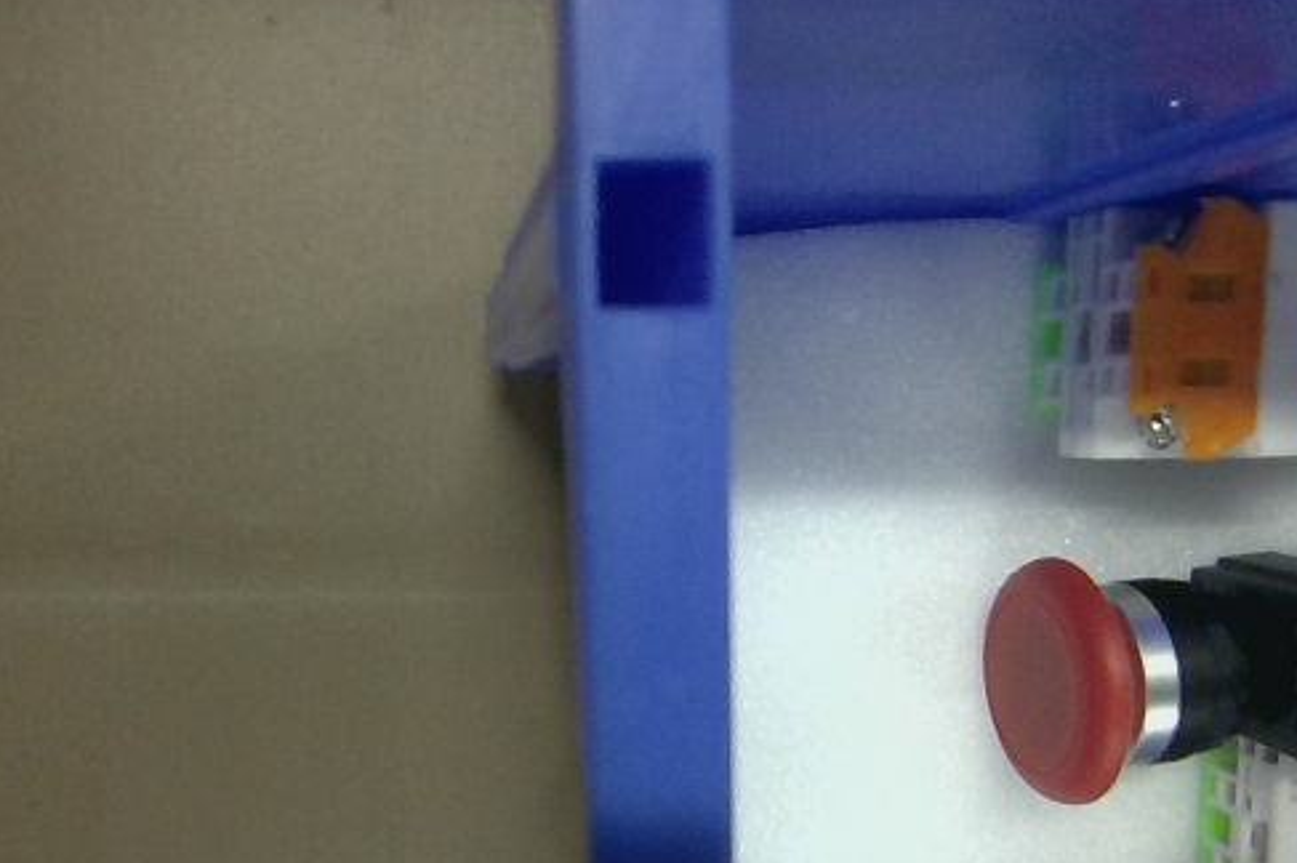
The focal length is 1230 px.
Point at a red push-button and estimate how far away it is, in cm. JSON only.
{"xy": [1082, 680], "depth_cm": 21.6}
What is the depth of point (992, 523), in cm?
24.1
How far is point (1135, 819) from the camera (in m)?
0.25
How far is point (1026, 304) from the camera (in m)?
0.23
